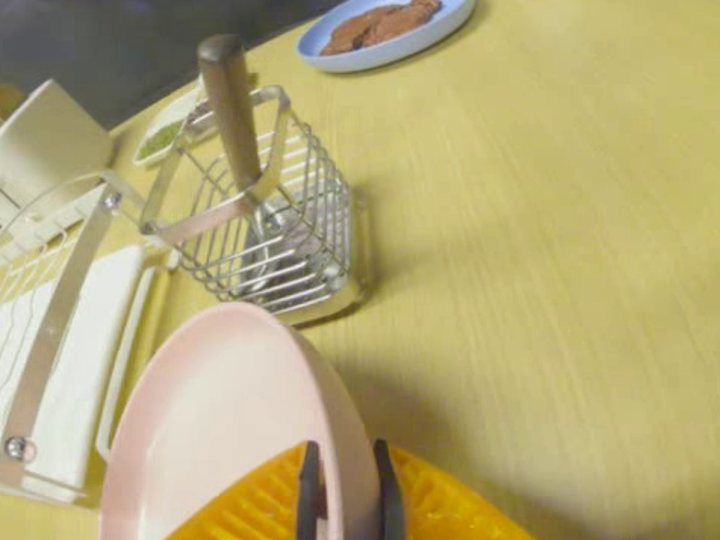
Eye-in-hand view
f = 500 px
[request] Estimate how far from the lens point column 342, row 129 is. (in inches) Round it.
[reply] 15
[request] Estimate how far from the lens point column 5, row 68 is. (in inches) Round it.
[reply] 29
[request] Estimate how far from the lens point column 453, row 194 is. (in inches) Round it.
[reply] 11
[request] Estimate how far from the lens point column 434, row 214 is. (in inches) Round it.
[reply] 11
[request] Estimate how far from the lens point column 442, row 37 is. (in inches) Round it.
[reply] 16
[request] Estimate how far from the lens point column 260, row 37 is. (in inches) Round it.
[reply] 30
